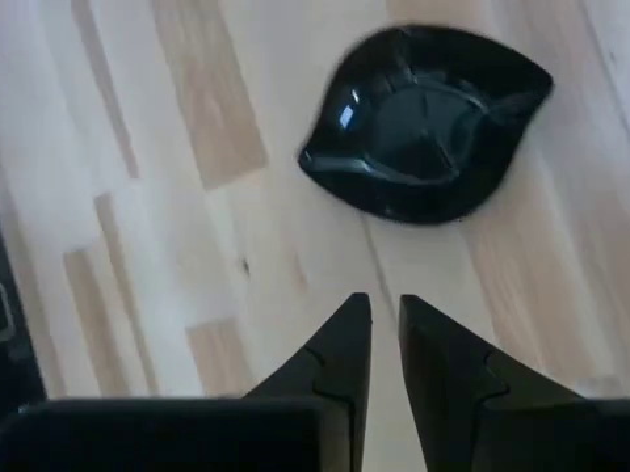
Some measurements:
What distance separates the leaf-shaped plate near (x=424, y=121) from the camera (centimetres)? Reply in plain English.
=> The camera is separated from the leaf-shaped plate near (x=424, y=121) by 19 cm.
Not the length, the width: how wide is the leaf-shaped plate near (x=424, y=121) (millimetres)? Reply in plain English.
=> The leaf-shaped plate near (x=424, y=121) has a width of 92 mm.
